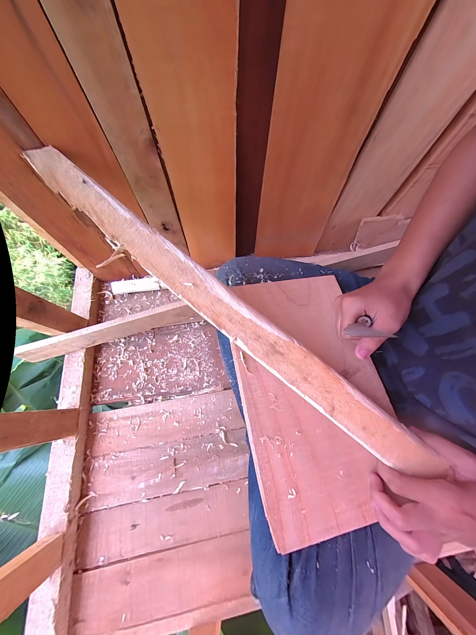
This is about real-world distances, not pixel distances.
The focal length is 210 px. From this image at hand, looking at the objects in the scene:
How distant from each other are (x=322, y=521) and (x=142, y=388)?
421 mm

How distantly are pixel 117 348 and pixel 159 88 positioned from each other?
1.622 feet

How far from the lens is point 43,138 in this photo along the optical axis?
0.919 feet

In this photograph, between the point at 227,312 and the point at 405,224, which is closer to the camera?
the point at 227,312

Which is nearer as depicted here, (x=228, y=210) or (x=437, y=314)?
(x=437, y=314)

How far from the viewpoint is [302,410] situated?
11.08 inches

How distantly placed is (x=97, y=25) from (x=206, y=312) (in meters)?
0.297

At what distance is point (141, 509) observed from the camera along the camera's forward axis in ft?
1.392

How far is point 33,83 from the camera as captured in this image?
0.237 meters

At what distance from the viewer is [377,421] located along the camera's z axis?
246 mm

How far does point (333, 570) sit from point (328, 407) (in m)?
0.168

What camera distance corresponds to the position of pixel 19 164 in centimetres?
30.1

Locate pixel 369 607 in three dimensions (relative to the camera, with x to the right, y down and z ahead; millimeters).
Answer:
(139, 304, 225)

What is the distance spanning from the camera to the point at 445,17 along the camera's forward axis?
249 millimetres

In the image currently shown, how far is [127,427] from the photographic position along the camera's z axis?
474mm

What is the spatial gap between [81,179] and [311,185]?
391mm

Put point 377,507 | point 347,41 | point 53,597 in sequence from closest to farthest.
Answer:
1. point 377,507
2. point 347,41
3. point 53,597

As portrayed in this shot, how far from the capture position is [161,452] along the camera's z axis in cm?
45.9

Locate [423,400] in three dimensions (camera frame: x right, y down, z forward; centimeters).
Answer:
(23.3, 10.4, 26.9)

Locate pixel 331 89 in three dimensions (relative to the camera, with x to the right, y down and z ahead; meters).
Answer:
(0.133, -0.324, 0.305)

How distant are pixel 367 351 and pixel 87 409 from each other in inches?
21.49

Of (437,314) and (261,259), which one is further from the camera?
(261,259)

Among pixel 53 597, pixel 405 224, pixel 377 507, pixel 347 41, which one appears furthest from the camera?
pixel 405 224
